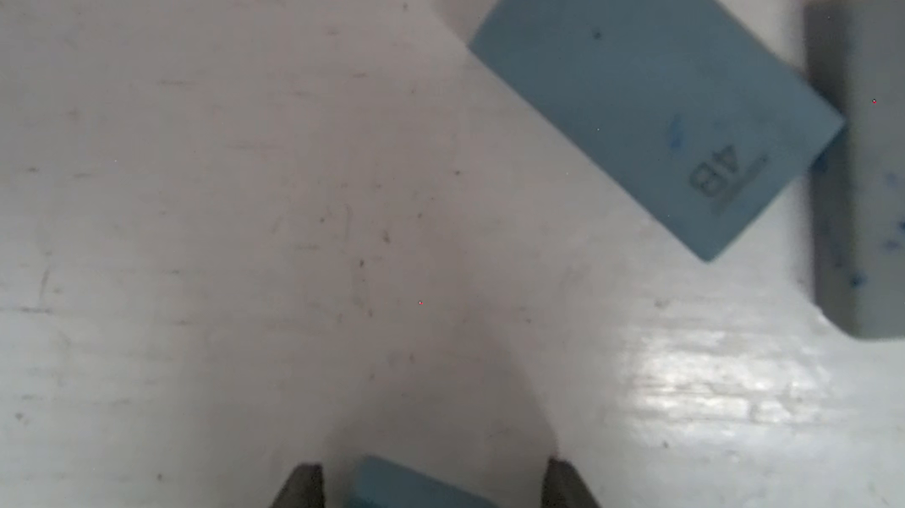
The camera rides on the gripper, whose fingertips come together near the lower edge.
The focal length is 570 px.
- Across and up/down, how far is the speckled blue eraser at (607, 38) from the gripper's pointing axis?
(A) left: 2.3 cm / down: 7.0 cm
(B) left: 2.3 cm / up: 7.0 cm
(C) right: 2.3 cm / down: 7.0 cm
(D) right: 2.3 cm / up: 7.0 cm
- (D)
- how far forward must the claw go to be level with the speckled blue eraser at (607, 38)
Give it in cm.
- 0.8 cm
